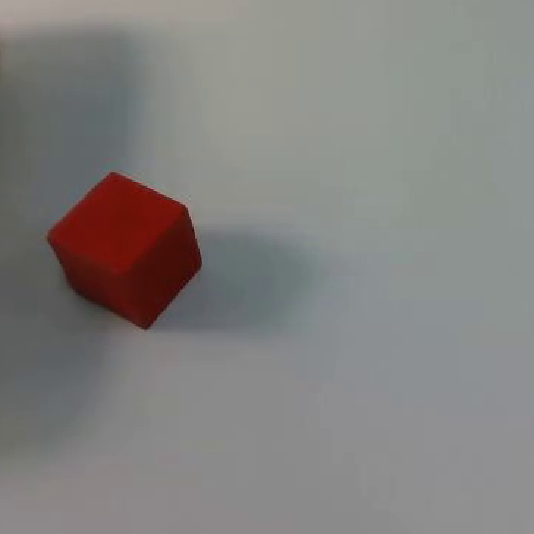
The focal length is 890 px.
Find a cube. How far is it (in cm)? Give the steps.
Location: (125, 248)
Edge pixels: (78, 204), (180, 292)
Apparent span = √((180 - 78)² + (292 - 204)²) = 135 px
True span ≈ 6.9 cm
Distance from the camera = focal length × true span / apparent span = 890 × 6.9 / 135 = 45.5 cm
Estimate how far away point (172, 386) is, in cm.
44.1
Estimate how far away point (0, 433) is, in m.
0.428
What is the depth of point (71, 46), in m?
0.617
